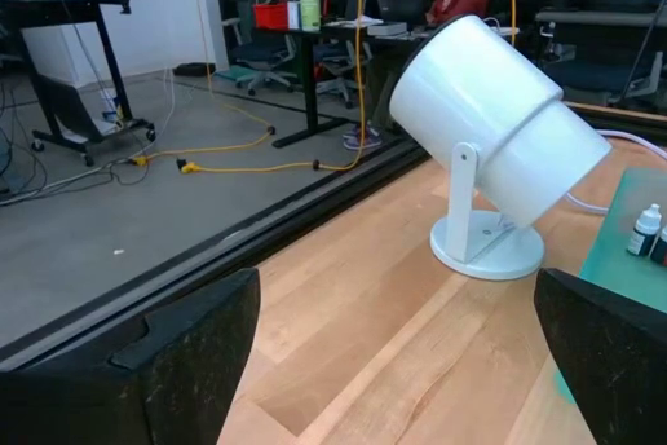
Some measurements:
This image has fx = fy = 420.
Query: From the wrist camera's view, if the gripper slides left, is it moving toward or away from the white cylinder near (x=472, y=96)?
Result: away from
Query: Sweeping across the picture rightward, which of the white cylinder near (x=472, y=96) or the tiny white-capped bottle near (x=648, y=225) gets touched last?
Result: the tiny white-capped bottle
